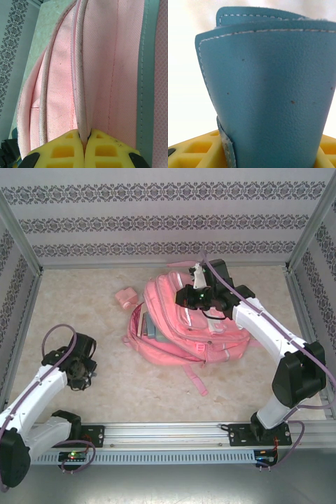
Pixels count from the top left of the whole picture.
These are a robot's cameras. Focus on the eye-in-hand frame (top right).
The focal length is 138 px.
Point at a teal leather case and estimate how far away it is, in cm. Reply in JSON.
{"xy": [273, 98], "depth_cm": 4.8}
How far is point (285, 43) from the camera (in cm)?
4.3
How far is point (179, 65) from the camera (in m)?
0.125
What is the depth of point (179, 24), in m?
0.116
